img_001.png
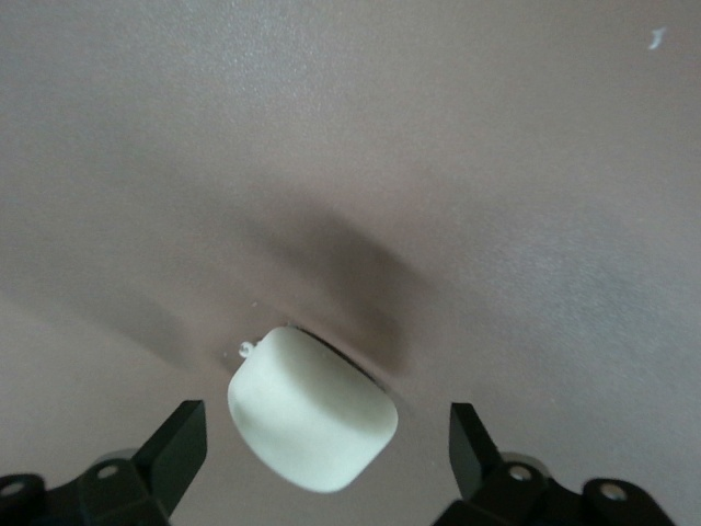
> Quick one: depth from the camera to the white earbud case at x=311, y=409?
5.9 inches
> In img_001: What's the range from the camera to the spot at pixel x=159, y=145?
6.2 inches
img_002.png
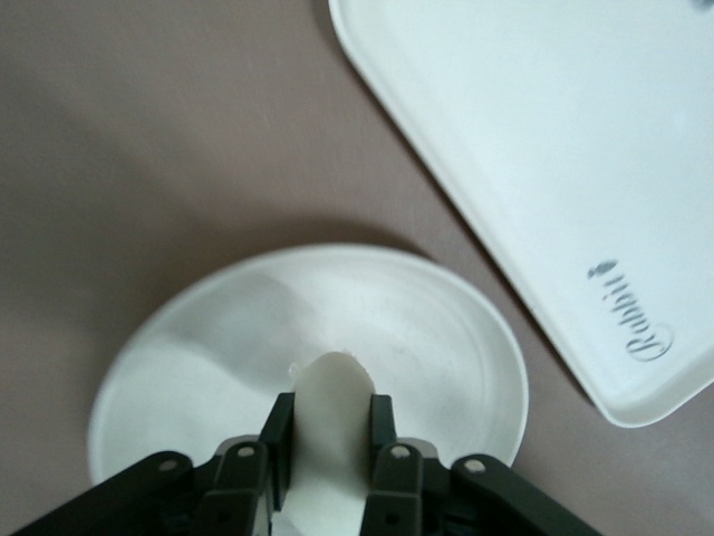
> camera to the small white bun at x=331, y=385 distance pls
5.6 inches
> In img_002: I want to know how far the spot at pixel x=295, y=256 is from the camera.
6.6 inches
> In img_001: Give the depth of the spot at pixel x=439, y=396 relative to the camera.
7.2 inches
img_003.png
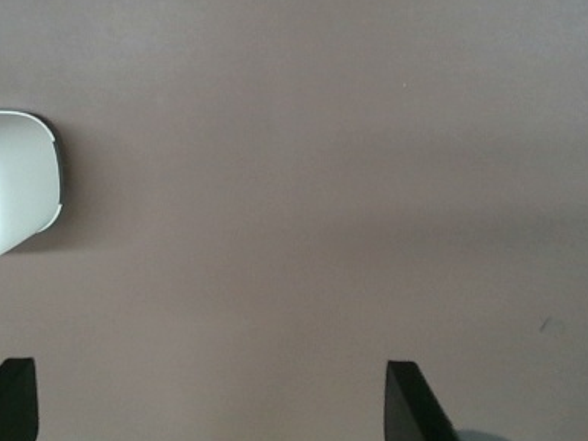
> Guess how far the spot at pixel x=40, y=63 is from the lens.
23.9 inches
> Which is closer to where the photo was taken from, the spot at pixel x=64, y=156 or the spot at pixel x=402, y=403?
the spot at pixel x=402, y=403
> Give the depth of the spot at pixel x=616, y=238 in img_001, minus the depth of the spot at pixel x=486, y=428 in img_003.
-22.2 inches
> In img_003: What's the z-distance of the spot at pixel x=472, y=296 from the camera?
27.1 inches
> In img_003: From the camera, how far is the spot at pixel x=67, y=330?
26.8 inches
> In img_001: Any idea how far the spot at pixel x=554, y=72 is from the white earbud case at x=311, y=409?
5.8 inches
